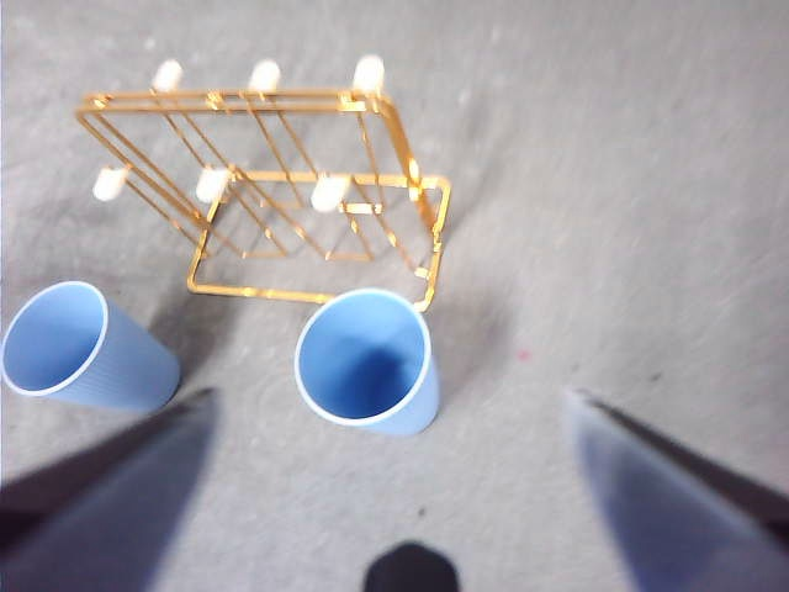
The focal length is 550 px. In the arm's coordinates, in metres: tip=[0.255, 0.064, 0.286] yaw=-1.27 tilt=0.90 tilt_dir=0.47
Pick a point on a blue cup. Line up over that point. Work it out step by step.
Blue cup: at (72, 348)
Where the gripper would land: (484, 532)
Offset right in the image ≈ -0.303 m
Offset up in the image ≈ 0.129 m
Image right, in the arm's axes = (cos(yaw), sin(yaw)) = (cos(-1.27), sin(-1.27)) = (0.296, -0.955)
Image up, in the arm's axes = (-sin(yaw), cos(yaw)) = (0.955, 0.296)
Move = offset right · image right + offset up · image up = -0.303 · (0.296, -0.955) + 0.129 · (0.955, 0.296) = (0.034, 0.328) m
Target = tip + move = (0.255, 0.064) + (0.034, 0.328) = (0.289, 0.392) m
Distance to move = √(0.034² + 0.328²) = 0.330 m
Already lined up (within 0.02 m)? 0.330 ≥ 0.02, so no
